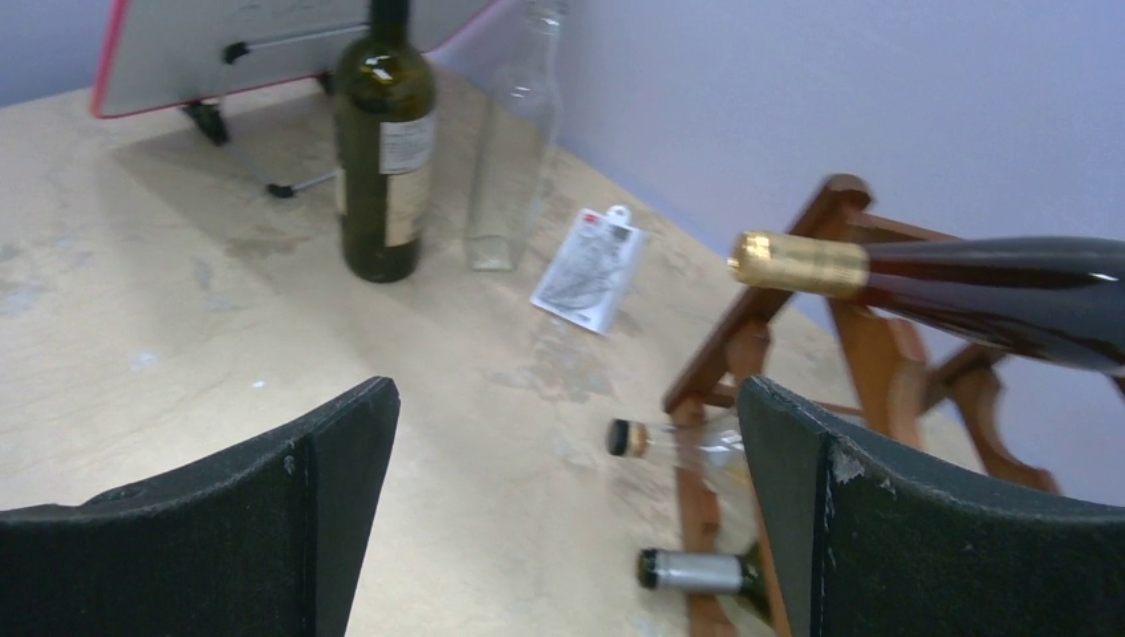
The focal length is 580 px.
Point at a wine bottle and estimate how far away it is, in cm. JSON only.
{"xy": [385, 98], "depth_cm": 40.1}
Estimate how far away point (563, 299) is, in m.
0.58
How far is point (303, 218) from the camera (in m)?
0.56
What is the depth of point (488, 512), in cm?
43.6
